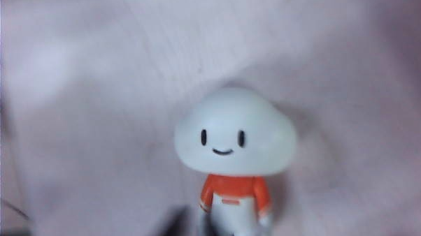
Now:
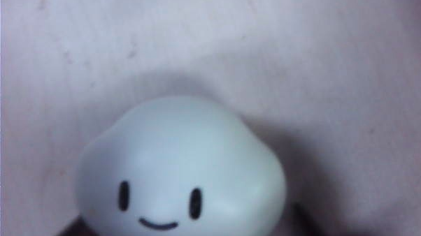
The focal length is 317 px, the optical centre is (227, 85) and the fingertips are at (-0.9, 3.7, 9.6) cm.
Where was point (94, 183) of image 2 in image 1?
[188, 133]
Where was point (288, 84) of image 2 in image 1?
[298, 80]
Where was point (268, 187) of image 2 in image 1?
[285, 134]
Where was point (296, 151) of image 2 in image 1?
[307, 122]
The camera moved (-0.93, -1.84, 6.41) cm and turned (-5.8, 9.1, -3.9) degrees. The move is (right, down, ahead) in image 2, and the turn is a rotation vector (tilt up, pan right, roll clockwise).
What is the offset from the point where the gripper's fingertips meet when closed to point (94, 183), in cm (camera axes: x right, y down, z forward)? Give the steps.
Match in image 1: (188, 133)
Lens distortion: small
With the camera's turn undone = (188, 133) rotated by (5.8, -9.1, 3.9) degrees = (134, 97)
Parallax in y = 97 − 183 = -86 px
Pixels from centre = 97 − 85 = 12 px
Depth = (focal length × move down − pixels from centre × move ahead) ÷ parallax = (317 × (-1.84) − 12 × 6.41) ÷ (-86) = (-583.28 − 76.92) ÷ (-86) = -660.2 ÷ (-86) = 7.7 cm
Right of the camera = (x − centre x) × depth ÷ focal length = (94 − 227) × 7.7 ÷ 317 = -3.2 cm
Down from the camera = (y − centre y) × depth ÷ focal length = (183 − 85) × 7.7 ÷ 317 = 2.4 cm
From the fingertips = (right, down, depth) − fingertips = (-3.2, 2.4, 7.7) − (-0.9, 3.7, 9.6) = (-2.3, -1.3, -1.9) cm
Between the fingers? no
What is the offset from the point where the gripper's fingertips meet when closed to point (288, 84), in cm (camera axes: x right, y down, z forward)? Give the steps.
Match in image 1: (298, 80)
Lens distortion: small
With the camera's turn undone = (298, 80) rotated by (5.8, -9.1, 3.9) degrees = (248, 51)
Parallax in x = 248 − 288 = -40 px
Pixels from centre = 248 − 227 = 21 px
Depth = (focal length × move right − pixels from centre × move ahead) ÷ parallax = (317 × (-0.93) − 21 × 6.41) ÷ (-40) = (-294.81 − 134.61) ÷ (-40) = -429.42 ÷ (-40) = 10.7 cm
Right of the camera = (x − centre x) × depth ÷ focal length = (288 − 227) × 10.7 ÷ 317 = 2.1 cm
Down from the camera = (y − centre y) × depth ÷ focal length = (84 − 85) × 10.7 ÷ 317 = 0.0 cm
From the fingertips = (right, down, depth) − fingertips = (2.1, 0.0, 10.7) − (-0.9, 3.7, 9.6) = (3.0, -3.7, 1.1) cm
Between the fingers? no
